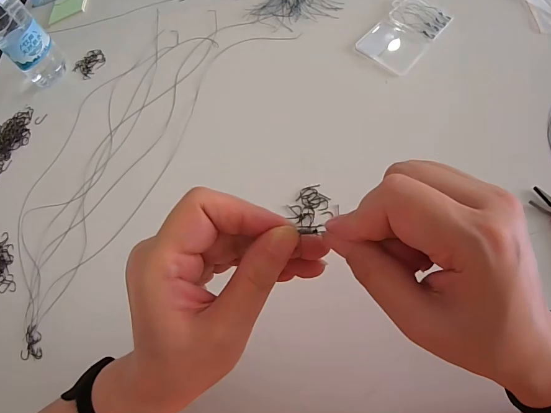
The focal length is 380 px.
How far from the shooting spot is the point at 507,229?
12.2 cm

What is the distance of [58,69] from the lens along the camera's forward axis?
45.7 cm

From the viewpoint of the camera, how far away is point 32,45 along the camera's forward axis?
0.386 m

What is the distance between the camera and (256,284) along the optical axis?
0.171 meters

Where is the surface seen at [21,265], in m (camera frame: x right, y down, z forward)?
(-0.295, 0.069, 0.368)

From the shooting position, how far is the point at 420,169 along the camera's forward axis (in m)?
0.146

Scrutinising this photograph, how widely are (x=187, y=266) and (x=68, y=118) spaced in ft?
1.251

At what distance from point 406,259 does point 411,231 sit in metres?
0.031

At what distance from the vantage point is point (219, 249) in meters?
0.183

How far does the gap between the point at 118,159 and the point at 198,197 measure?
0.280 metres

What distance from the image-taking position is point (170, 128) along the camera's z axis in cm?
40.9

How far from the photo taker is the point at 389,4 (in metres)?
0.435

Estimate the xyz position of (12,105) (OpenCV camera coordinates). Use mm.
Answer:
(-390, -152, 455)

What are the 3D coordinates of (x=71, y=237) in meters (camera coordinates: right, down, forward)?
(-0.223, 0.034, 0.375)

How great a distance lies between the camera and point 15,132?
17.16 inches
